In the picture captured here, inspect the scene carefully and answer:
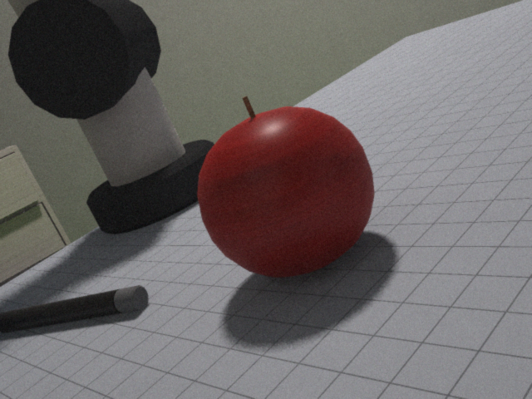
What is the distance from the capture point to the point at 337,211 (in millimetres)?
252

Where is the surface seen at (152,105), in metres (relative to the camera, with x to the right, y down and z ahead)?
(-0.096, -0.079, 0.508)

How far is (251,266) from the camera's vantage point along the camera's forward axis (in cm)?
26.9

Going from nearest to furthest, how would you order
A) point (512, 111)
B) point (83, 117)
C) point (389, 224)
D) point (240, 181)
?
point (240, 181) → point (389, 224) → point (512, 111) → point (83, 117)

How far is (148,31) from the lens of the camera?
52.5 centimetres

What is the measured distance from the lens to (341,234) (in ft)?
0.849

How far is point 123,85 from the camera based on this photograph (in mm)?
468

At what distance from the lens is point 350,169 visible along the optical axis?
0.256 metres

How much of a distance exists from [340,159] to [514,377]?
11.5cm

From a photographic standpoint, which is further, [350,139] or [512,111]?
[512,111]

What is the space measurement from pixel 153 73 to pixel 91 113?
9.8 centimetres

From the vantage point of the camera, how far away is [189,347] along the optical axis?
10.48 inches

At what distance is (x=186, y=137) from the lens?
3.248m

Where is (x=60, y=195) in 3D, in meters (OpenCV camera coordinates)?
(-1.206, -0.022, 3.527)

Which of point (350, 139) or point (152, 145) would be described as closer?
point (350, 139)

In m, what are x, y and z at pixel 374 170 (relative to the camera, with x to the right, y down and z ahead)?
(0.070, -0.019, 0.388)

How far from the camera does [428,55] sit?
0.694 meters

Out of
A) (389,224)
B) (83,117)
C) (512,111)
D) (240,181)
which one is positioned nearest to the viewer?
(240,181)

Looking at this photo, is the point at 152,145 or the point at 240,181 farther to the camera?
the point at 152,145

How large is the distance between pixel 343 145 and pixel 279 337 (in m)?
0.085

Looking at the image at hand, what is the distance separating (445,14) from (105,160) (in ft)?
8.558

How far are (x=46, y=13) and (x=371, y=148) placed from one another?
264 mm

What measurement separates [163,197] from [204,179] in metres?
0.227
